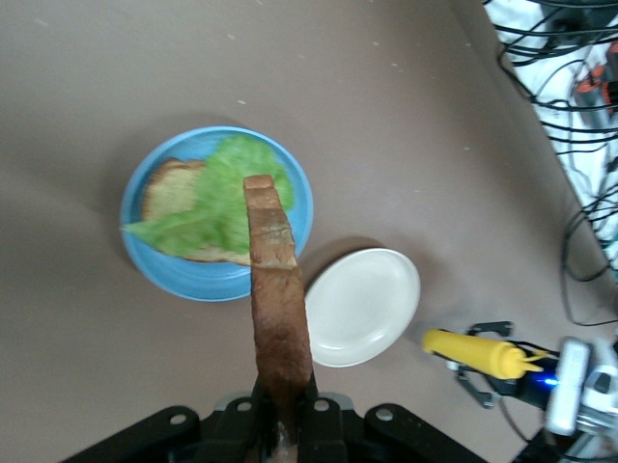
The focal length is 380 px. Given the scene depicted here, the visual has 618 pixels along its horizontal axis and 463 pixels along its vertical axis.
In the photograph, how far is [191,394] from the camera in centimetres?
50.5

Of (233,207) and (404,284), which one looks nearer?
(233,207)

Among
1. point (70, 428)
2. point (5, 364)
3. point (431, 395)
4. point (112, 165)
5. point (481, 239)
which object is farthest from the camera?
point (431, 395)

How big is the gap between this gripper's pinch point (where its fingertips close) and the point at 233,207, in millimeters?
246

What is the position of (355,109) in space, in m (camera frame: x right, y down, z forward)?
(0.052, -0.150, 0.443)

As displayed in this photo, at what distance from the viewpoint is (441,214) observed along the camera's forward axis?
1.882 ft

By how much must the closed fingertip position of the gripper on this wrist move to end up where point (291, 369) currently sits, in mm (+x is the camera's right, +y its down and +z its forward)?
(4, -20, -47)

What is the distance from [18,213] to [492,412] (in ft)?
3.41

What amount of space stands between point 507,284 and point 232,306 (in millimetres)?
543

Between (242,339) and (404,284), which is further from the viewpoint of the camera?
(404,284)

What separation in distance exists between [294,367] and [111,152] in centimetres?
32.3

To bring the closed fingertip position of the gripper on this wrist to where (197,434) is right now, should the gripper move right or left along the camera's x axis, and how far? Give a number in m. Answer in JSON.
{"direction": "left", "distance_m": 0.023}

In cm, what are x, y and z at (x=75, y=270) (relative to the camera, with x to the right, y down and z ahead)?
(-24.3, 3.6, 38.1)

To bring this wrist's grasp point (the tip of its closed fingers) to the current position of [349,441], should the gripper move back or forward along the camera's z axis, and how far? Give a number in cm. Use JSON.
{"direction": "back", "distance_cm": 5.8}

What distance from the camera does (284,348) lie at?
11.6 cm

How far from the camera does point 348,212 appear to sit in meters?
0.50

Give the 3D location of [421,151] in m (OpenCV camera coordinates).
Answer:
(0.149, -0.115, 0.510)

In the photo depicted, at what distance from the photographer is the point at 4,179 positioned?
0.33 m

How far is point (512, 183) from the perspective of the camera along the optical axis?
24.23 inches

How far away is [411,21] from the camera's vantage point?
16.90 inches

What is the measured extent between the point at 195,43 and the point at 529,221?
0.62 meters

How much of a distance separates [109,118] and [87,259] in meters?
0.15

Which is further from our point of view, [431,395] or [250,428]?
[431,395]

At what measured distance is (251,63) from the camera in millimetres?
374

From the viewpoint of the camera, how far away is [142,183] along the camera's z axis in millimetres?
356

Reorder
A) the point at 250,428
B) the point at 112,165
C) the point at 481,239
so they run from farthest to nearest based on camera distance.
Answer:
the point at 481,239
the point at 112,165
the point at 250,428

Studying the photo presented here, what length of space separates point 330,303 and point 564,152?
19.05 inches
